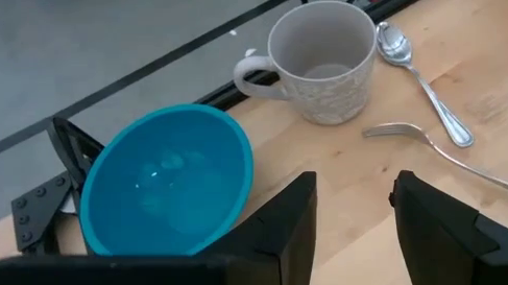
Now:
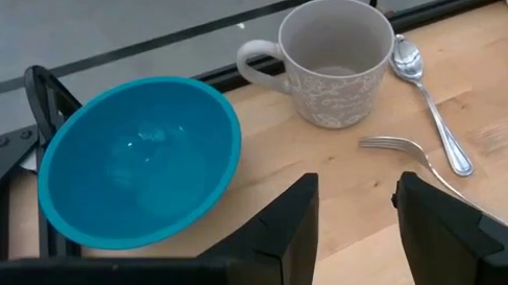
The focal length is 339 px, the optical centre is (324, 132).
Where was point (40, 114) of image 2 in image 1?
[68, 161]
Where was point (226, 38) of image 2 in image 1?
[222, 47]
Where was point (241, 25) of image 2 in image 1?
[233, 32]
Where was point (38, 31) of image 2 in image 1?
[42, 76]
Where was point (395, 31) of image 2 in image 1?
[379, 21]
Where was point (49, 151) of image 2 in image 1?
[85, 191]
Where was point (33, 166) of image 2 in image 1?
[73, 209]
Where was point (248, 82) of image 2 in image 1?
[249, 96]
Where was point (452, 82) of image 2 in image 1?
[441, 59]
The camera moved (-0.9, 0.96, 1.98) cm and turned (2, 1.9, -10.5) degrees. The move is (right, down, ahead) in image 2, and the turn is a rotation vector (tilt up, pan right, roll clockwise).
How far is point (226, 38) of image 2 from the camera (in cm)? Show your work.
Same point in image 1: (222, 47)
Lens distortion: small
With the camera's turn undone = (222, 47) rotated by (-2, -1.9, 10.5) degrees = (227, 41)
Parallax in y = 41 - 38 = 3 px, too small to triangulate
Depth ≈ 163.2 cm
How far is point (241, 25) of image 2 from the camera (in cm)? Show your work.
Same point in image 1: (233, 32)
Lens distortion: small
With the camera's turn undone = (233, 32) rotated by (-2, -1.9, 10.5) degrees = (241, 28)
Parallax in y = 28 - 25 = 3 px, too small to triangulate
Depth ≈ 167.7 cm
